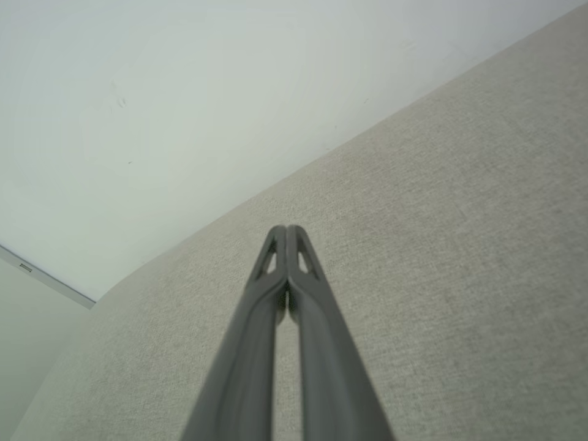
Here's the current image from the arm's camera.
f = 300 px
Work out how far the surface at <311, 201> is from the camera's viewpoint. Measure in cm. Reply in plain English.
Answer:
From the lens, the surface at <311, 201> is about 35.0 centimeters away.
Find the distance between the surface at <10, 319> and the camera. Measure in cm. Reply in plain English.
Answer:
From the lens, the surface at <10, 319> is about 83.4 centimeters away.
Estimate how far from the lens the surface at <45, 411> is. Measure in cm. Reply in plain English.
Answer:
The depth of the surface at <45, 411> is 41.4 centimeters.
Can you measure the surface at <533, 141> to the surface at <92, 350>? Measure in cm. Reply in plain English.
Answer:
The surface at <92, 350> lies at a distance from the surface at <533, 141> of about 60.3 centimeters.
